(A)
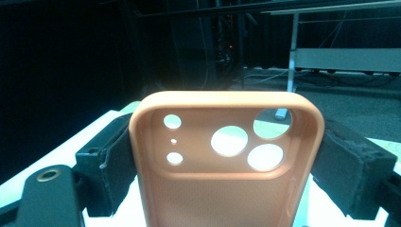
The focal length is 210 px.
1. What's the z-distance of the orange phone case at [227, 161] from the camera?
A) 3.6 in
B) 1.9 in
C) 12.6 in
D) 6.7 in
A
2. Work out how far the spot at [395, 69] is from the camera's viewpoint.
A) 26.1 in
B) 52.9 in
B
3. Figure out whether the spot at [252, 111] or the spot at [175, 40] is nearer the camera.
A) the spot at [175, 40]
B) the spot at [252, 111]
B
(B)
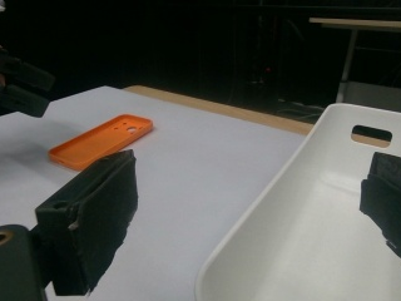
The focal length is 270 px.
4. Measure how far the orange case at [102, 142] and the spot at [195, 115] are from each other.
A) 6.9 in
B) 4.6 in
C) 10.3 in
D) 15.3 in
A
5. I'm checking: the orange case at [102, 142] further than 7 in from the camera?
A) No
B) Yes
B
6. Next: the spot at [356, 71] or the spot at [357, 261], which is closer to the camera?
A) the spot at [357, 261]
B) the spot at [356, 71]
A
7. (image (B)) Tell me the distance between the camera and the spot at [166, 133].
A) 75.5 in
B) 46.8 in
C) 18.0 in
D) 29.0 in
C
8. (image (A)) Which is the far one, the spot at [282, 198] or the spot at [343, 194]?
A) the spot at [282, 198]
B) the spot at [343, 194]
A
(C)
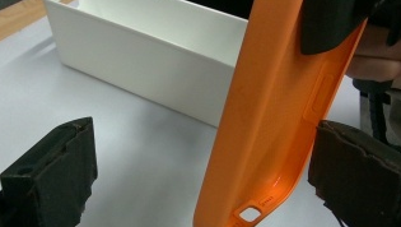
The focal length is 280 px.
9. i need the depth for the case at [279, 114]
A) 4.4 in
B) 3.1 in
A
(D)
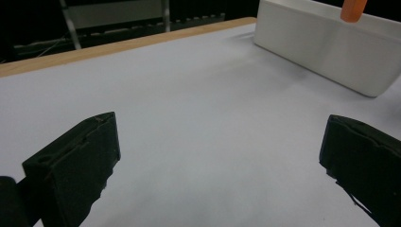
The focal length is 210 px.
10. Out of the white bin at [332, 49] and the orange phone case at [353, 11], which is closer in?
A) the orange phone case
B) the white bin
A
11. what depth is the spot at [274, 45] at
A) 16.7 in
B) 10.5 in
A
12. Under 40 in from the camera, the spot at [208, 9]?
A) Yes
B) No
B
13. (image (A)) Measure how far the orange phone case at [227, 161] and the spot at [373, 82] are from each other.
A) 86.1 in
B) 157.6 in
A
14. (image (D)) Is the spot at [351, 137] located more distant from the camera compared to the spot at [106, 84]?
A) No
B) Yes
A
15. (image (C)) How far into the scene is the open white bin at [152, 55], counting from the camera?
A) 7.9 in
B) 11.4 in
B
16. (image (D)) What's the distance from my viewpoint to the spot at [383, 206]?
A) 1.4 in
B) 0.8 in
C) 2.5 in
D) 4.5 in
C
